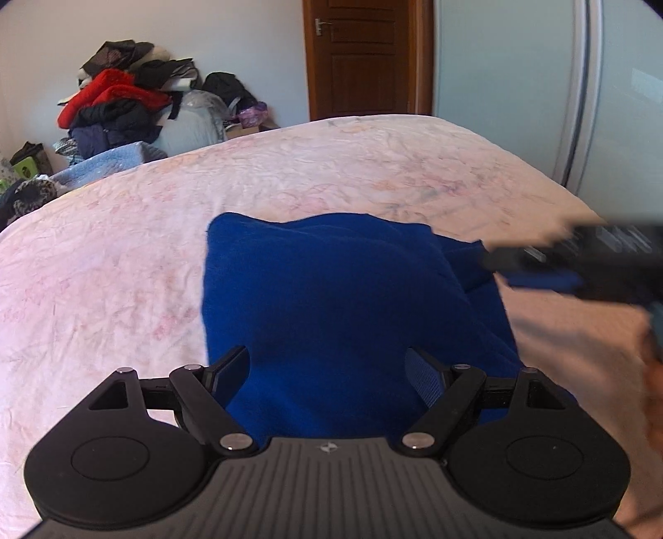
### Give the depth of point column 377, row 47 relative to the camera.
1.897 meters

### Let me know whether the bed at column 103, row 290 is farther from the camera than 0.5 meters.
nope

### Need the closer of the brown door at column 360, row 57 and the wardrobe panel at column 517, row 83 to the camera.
the wardrobe panel

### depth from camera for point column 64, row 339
0.233 meters

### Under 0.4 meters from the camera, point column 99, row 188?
nope

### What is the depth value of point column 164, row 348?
0.232 meters

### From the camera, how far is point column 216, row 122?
1.653 meters

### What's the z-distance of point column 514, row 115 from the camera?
0.771 meters

